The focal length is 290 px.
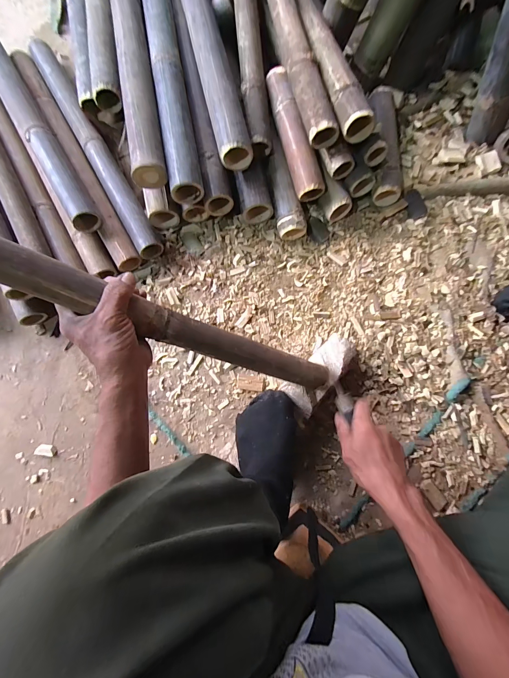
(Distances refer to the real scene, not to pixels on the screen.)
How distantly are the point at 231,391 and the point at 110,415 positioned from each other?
0.308 metres

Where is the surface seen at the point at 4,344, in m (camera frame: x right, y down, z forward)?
(-0.555, 0.012, 0.644)

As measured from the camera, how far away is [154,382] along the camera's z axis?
61.0 centimetres

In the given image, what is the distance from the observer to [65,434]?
0.614 m

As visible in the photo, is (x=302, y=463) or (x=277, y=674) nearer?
(x=277, y=674)

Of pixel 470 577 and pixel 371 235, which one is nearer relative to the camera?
pixel 470 577

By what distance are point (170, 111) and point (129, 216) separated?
21.5 cm

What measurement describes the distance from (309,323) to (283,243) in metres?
0.187

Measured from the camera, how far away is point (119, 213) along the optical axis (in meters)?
0.630

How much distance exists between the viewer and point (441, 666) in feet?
1.020

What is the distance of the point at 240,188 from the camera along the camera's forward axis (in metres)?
0.605

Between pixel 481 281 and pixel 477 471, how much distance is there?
380mm

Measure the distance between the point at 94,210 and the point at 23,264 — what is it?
0.378m

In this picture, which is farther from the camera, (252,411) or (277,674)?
(252,411)

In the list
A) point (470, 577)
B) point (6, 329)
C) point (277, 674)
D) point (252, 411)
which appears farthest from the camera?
point (6, 329)

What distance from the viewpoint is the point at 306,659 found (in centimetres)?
23.0

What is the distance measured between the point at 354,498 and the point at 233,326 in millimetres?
416

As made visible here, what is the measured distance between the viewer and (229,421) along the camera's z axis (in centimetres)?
59.6

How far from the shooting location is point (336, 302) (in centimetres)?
62.2

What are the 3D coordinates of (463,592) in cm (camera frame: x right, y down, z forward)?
(22.4, 27.2, 31.1)

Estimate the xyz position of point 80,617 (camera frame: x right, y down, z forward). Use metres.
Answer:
(-0.063, 0.101, 0.105)

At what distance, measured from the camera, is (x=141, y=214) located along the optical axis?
621 millimetres

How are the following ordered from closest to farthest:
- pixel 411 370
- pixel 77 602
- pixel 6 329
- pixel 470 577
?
pixel 77 602
pixel 470 577
pixel 411 370
pixel 6 329
